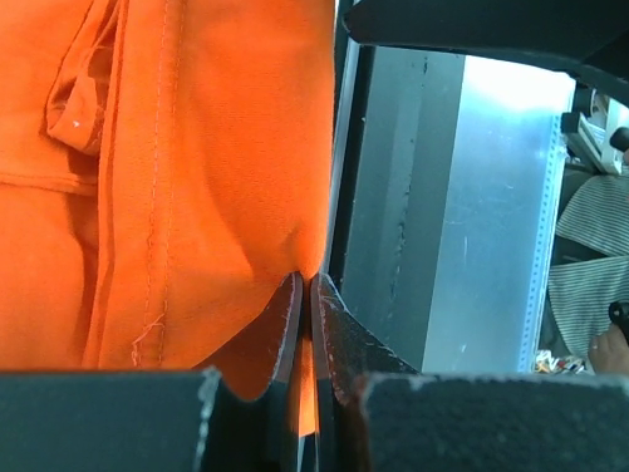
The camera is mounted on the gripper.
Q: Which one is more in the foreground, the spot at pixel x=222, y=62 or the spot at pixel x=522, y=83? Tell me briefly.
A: Looks like the spot at pixel x=222, y=62.
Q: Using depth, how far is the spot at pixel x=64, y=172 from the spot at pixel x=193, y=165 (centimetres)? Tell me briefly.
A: approx 4.0 centimeters
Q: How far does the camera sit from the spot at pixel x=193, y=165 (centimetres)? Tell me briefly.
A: Roughly 16.5 centimeters from the viewpoint.
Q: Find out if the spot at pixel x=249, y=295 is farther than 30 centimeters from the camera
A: No.
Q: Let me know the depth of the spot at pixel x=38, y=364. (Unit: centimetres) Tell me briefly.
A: 16.0 centimeters or so.
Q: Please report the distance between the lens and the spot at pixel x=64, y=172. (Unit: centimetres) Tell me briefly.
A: About 15.7 centimeters.
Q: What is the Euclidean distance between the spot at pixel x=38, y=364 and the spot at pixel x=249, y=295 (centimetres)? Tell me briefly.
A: Just about 7.2 centimeters.
